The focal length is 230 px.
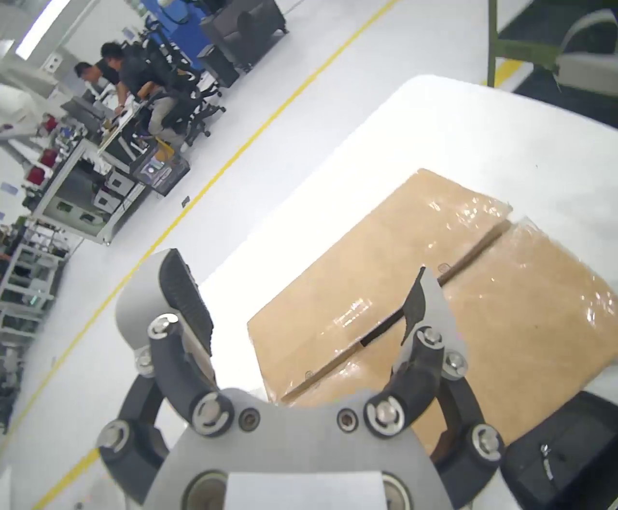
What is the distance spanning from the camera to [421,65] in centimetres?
142.4

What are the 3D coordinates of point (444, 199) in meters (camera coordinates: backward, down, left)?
(-0.248, -0.063, -0.157)

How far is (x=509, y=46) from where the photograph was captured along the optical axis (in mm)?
630

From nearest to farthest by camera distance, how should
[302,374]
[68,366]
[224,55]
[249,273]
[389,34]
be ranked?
[302,374] < [249,273] < [389,34] < [68,366] < [224,55]

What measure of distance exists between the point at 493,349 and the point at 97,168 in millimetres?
4312

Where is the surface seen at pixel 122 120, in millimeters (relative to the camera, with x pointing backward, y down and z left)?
(-2407, -1509, 1969)

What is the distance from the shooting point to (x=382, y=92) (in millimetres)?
1508

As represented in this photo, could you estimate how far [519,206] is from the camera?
0.347 meters

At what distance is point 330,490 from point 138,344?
77 mm

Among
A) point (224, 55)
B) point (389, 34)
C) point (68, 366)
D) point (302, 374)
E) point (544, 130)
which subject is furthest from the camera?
point (224, 55)

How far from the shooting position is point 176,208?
2396mm

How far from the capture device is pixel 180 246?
2.049 m

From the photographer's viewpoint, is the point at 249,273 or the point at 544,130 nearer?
the point at 544,130

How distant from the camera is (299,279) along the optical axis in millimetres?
307

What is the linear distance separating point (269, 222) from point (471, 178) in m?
0.456

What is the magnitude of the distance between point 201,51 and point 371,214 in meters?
3.988

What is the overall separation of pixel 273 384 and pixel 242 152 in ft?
7.362

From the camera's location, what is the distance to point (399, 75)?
4.902 feet

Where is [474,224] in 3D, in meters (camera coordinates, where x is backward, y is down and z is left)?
(-0.222, -0.032, -0.172)

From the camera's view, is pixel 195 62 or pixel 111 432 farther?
pixel 195 62

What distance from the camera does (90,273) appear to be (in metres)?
3.058

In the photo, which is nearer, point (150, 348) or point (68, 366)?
point (150, 348)

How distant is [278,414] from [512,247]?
0.243m
